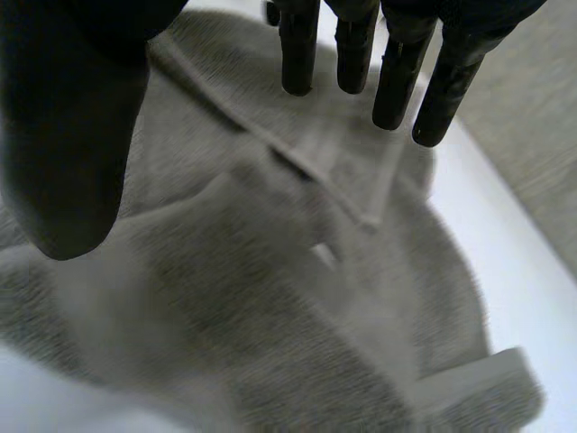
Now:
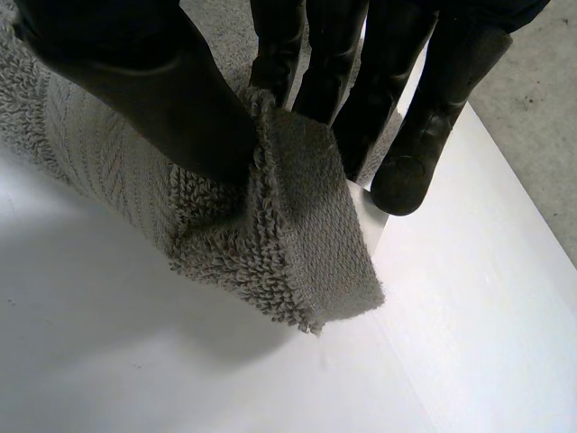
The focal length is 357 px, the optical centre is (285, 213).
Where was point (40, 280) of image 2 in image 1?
out of view
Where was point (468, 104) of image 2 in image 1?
[562, 267]
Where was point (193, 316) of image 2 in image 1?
out of view
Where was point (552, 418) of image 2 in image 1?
out of view
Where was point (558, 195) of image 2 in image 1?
out of view
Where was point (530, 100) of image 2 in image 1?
out of view
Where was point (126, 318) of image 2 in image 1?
out of view
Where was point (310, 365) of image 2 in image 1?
out of view
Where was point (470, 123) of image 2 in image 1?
[568, 290]
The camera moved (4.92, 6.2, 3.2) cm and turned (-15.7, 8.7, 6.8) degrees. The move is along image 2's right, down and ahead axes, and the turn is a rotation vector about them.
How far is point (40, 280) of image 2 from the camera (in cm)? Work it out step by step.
Same point in image 1: out of view, so can't triangulate
Depth ≈ 12.8 cm
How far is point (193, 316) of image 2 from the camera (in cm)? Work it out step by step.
Same point in image 1: out of view, so can't triangulate
Depth ≈ 15.4 cm
